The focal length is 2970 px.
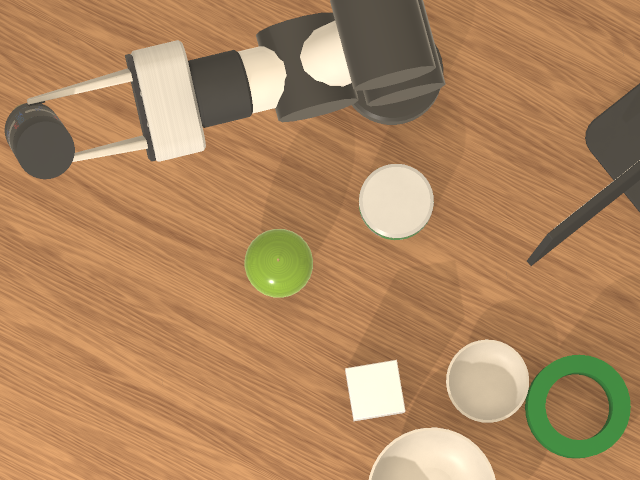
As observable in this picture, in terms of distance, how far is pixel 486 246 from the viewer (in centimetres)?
340.0

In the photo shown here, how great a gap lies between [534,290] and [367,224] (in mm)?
207

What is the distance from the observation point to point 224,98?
314.7 cm

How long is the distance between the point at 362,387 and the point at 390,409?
1.57 inches

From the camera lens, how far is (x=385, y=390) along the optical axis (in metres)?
3.33

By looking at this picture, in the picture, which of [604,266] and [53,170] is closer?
[53,170]

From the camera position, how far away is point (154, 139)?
3.16 meters

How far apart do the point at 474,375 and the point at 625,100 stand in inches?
14.19

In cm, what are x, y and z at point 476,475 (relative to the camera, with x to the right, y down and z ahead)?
(17.7, 26.6, 335.8)

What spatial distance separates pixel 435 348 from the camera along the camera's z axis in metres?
3.39

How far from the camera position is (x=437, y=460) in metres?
3.37

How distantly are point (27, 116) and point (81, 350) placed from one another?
0.40m

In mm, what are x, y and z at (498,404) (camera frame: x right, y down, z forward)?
(203, 187, 3377)

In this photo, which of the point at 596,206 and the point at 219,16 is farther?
the point at 219,16

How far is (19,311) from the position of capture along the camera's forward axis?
339.3 centimetres

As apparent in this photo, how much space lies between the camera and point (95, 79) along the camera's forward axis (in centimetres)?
315.5

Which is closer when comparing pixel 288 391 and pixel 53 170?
pixel 53 170

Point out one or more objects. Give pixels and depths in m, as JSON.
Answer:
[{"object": "block", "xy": [375, 390], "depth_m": 3.326}, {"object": "bottle", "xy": [39, 141], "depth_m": 3.038}]
